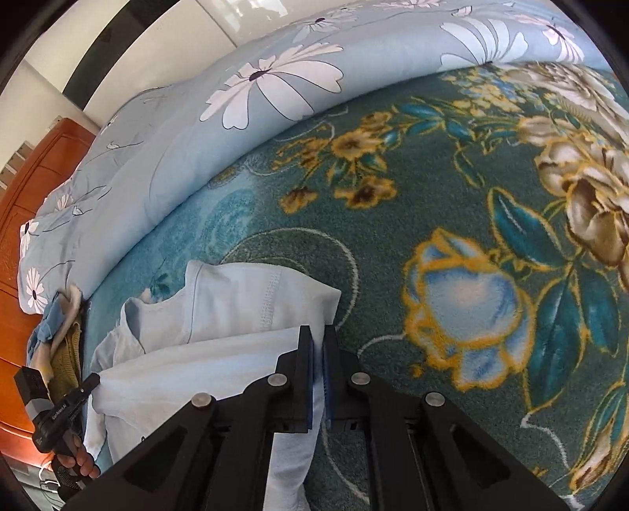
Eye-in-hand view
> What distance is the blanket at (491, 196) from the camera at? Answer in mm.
113mm
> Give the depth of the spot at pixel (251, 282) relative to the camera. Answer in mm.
162mm
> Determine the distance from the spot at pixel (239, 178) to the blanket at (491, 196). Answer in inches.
9.1in
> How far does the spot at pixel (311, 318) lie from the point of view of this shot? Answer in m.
0.128m
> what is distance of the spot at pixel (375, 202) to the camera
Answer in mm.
150mm
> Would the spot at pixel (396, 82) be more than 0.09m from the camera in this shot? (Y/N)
Y
